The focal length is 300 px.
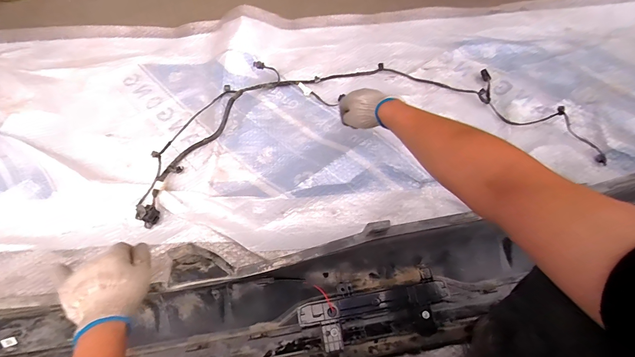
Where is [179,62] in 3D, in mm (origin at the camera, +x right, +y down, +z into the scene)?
(-409, -345, 888)

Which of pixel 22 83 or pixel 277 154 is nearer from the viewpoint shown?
pixel 277 154

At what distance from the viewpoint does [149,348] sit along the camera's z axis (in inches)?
22.76

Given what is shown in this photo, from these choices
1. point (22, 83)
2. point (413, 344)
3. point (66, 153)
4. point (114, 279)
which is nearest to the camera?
point (114, 279)

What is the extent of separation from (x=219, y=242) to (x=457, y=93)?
2.322ft

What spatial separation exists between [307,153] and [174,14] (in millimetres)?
766

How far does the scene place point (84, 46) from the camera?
35.57 inches

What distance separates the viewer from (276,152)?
2.524 ft

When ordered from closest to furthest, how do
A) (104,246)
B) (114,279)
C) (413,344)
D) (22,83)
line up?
(114,279), (413,344), (104,246), (22,83)

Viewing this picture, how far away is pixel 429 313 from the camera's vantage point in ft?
1.899

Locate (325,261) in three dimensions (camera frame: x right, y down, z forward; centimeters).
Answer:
(1.6, 16.8, 60.7)

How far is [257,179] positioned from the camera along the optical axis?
2.430 ft

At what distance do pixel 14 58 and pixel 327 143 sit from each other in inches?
38.07

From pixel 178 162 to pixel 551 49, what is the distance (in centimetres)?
113.1

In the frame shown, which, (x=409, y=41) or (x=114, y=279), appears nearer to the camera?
(x=114, y=279)

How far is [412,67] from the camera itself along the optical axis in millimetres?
847

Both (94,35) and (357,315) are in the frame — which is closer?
(357,315)

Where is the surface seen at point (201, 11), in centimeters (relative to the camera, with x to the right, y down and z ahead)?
(-41.2, -59.1, 106.2)

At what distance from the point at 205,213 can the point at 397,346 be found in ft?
1.624

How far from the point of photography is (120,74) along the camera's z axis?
873 millimetres

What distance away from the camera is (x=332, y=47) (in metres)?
0.866

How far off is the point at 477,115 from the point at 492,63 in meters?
0.176

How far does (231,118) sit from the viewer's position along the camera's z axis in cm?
81.3
